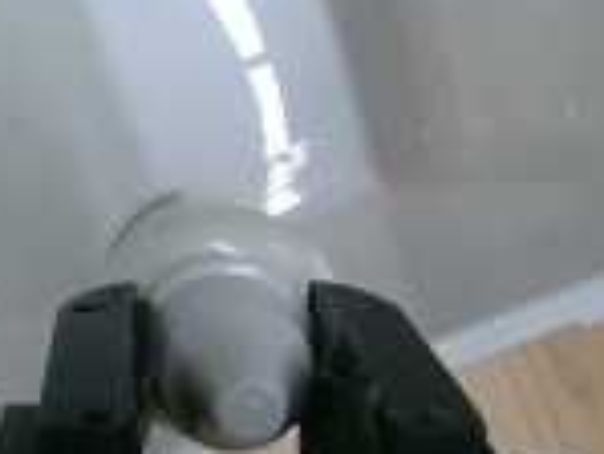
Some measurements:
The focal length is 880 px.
the spot at x=42, y=261 range from camera = 9.5 inches
range to the spot at x=204, y=147 = 9.9 inches
the spot at x=26, y=358 z distance from camera = 9.4 inches
depth to the spot at x=460, y=54 = 10.2 inches
the spot at x=46, y=50 observed depth = 9.4 inches
the spot at x=99, y=229 depth from viewpoint = 9.6 inches
depth of the spot at x=22, y=253 = 9.4 inches
